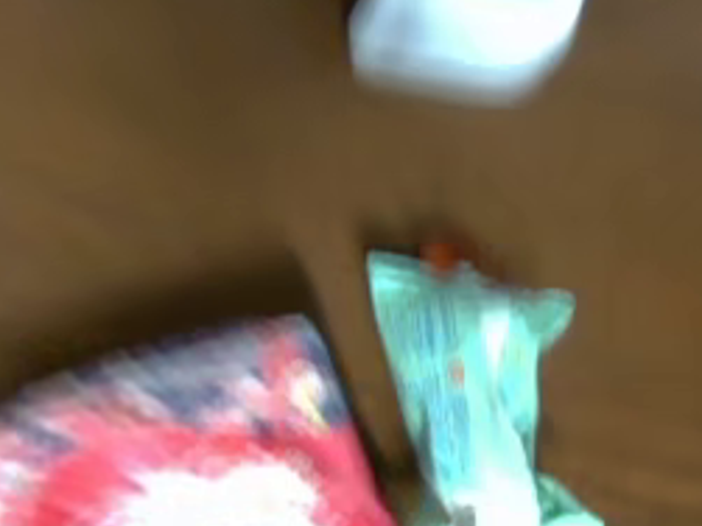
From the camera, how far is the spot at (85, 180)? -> About 363mm
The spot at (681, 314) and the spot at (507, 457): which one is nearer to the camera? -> The spot at (507, 457)
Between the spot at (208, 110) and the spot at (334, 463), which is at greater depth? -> The spot at (208, 110)
